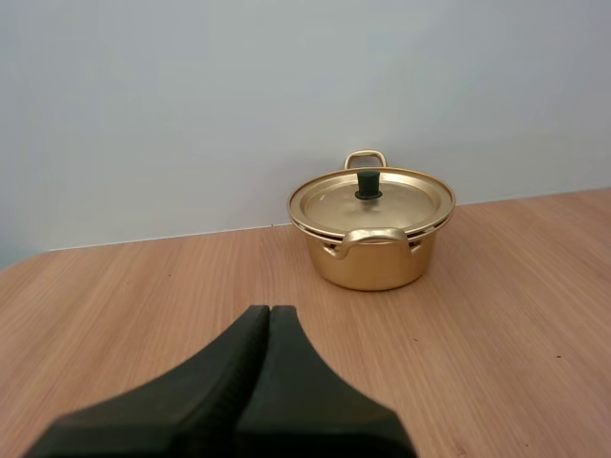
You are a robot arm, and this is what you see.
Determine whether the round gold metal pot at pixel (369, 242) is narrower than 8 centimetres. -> Nope
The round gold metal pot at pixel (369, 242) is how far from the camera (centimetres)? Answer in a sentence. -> The distance from the camera to the round gold metal pot at pixel (369, 242) is 31.2 centimetres.
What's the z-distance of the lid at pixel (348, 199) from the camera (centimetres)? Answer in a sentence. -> The lid at pixel (348, 199) appears at a camera distance of 38.3 centimetres.
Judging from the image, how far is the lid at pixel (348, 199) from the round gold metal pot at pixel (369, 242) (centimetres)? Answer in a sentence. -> The distance of the lid at pixel (348, 199) from the round gold metal pot at pixel (369, 242) is about 8.3 centimetres.
